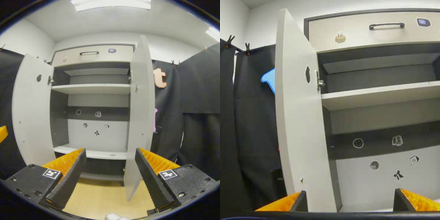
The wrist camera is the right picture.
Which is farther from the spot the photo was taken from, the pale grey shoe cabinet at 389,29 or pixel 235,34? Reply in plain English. Looking at the pale grey shoe cabinet at 389,29 and pixel 235,34, the one further back is pixel 235,34.
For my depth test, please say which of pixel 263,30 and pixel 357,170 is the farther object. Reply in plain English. For pixel 263,30 versus pixel 357,170, the deeper object is pixel 263,30.
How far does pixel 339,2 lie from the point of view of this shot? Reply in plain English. From the viewpoint of this photo, pixel 339,2 is 60.7in away.
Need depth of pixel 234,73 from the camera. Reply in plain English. The z-distance from the camera to pixel 234,73 is 40.0in.
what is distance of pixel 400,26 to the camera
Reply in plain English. Seen from the camera, pixel 400,26 lies at a depth of 19.7in.
